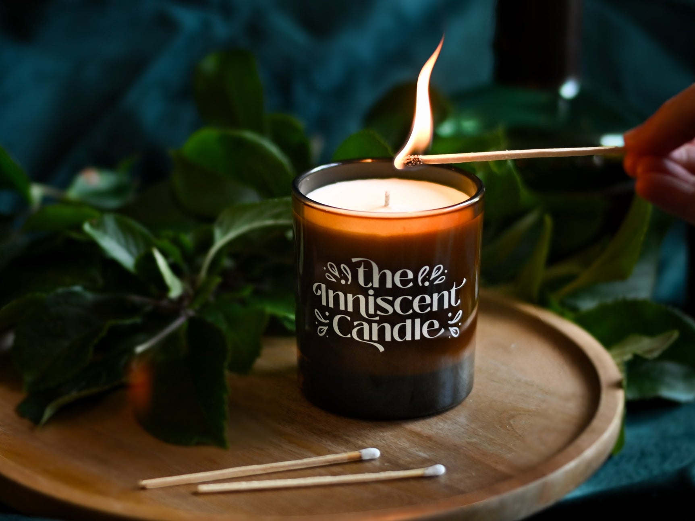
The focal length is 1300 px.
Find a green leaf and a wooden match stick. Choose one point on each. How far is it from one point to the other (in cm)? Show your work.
Green leaf: pixel (650, 326), depth: about 62.1 cm
Wooden match stick: pixel (320, 481), depth: about 49.9 cm
Gap across the image: about 16.0 cm
Depth gap = 62.1 - 49.9 = 12.2 cm
Straight-line distance = sqrt(gap across the image^2 + depth gap^2) = sqrt(16.0^2 + 12.2^2) = 20.1 cm
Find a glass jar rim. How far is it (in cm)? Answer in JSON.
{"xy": [393, 173], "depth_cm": 56.7}
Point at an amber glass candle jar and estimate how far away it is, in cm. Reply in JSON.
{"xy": [386, 296], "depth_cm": 51.4}
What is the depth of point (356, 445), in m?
0.52
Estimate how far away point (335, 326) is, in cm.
52.5
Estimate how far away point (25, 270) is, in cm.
62.4
